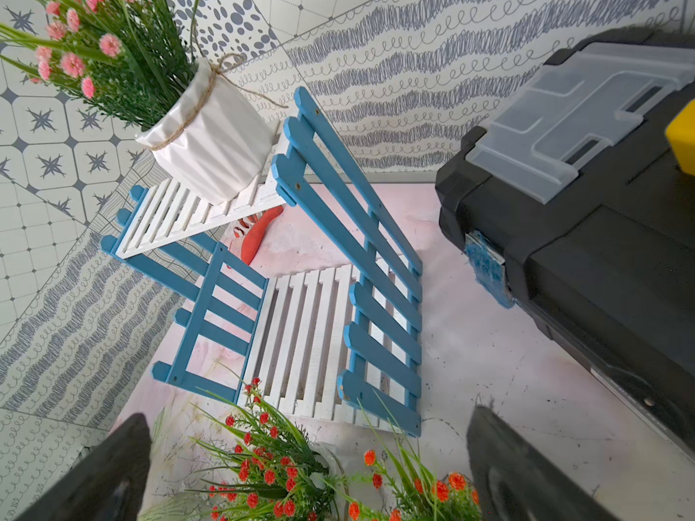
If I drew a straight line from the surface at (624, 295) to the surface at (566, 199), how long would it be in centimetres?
6.4
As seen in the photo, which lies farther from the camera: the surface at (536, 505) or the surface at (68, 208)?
surface at (68, 208)
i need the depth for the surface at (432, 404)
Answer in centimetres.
39.4
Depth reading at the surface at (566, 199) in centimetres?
23.4
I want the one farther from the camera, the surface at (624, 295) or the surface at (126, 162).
surface at (126, 162)
